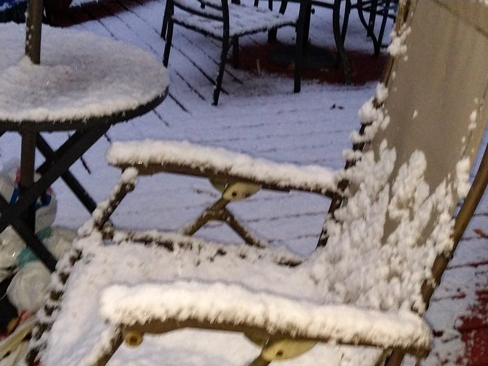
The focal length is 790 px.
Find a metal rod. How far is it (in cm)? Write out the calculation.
Pixel: (28, 176)
Endpoints: (27, 129), (34, 233)
Size in the image = sqrt((34 - 27)^2 + (233 - 129)^2) = 104 px
Actual size: about 31.9 cm
Depth = focal length * actual size / size in the image = 790 * 31.9 / 104 = 242.3 cm
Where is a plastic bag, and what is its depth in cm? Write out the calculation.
Pixel: (36, 271)
Endpoints: (15, 306), (62, 228)
Size in the image = sqrt((62 - 15)^2 + (306 - 228)^2) = 91 px
Actual size: about 29.9 cm
Depth = focal length * actual size / size in the image = 790 * 29.9 / 91 = 259.6 cm
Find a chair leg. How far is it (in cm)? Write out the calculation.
Pixel: (220, 70)
Endpoints: (217, 104), (224, 38)
Size in the image = sqrt((224 - 217)^2 + (104 - 38)^2) = 66 px
Actual size: about 36.3 cm
Depth = focal length * actual size / size in the image = 790 * 36.3 / 66 = 434.5 cm
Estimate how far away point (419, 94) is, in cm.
214.0
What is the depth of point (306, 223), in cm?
339.5
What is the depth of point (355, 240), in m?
2.269
